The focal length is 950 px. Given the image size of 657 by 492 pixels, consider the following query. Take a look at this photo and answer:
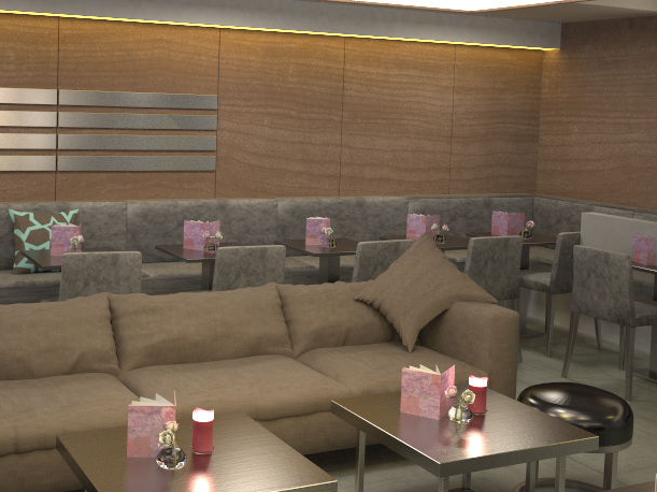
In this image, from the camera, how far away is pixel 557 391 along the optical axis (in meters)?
3.71

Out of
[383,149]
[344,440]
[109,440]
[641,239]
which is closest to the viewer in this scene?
[109,440]

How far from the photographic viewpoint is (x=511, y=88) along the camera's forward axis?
744 centimetres

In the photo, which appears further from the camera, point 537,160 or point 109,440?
point 537,160

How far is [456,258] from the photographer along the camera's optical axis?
670cm

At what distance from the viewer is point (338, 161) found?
6750mm

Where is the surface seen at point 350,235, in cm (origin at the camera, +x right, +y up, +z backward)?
(15, 7, -668)

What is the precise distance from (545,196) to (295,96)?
2.19 m

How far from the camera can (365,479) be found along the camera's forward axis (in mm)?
3928

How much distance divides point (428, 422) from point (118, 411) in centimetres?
108

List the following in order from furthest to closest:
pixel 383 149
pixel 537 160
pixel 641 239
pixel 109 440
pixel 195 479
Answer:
pixel 537 160
pixel 383 149
pixel 641 239
pixel 109 440
pixel 195 479

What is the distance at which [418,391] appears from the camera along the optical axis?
343 centimetres

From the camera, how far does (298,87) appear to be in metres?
6.50

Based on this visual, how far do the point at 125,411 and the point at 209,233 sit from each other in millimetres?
1941

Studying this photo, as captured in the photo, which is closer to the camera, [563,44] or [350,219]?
[350,219]

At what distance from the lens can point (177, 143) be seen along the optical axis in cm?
611

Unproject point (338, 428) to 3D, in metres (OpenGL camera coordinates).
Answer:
(0.03, -0.71, -3.84)

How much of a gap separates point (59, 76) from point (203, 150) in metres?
1.07

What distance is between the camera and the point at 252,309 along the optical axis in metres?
4.17

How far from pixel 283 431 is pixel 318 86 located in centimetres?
340

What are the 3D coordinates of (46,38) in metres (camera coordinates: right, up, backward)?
(-1.71, 1.26, -5.59)

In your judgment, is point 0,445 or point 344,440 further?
point 344,440

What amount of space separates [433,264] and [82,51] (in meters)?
2.71
